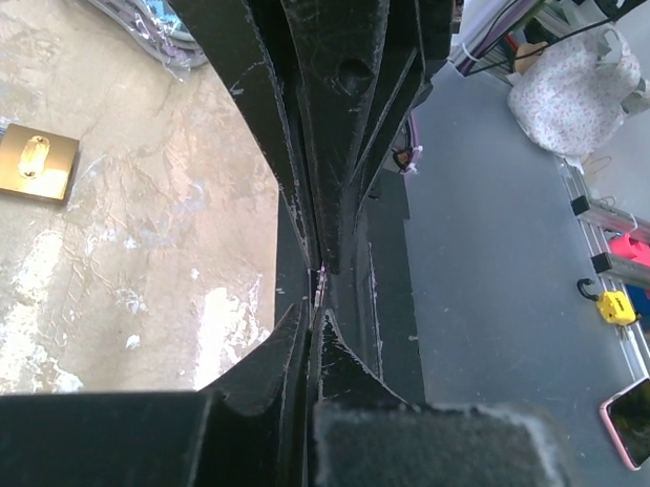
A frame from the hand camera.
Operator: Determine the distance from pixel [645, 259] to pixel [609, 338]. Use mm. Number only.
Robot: 292
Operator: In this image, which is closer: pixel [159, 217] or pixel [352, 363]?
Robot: pixel [352, 363]
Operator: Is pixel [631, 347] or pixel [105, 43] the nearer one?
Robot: pixel [105, 43]
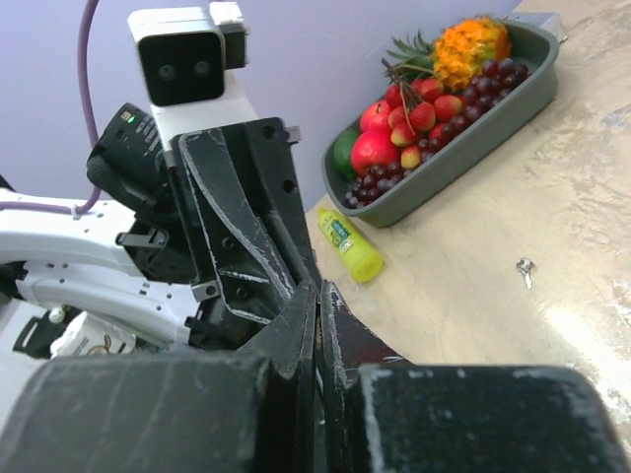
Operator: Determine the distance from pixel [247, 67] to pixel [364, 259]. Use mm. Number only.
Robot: 377
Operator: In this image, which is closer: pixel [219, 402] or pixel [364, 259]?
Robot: pixel [219, 402]
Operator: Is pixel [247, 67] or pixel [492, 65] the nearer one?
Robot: pixel [492, 65]
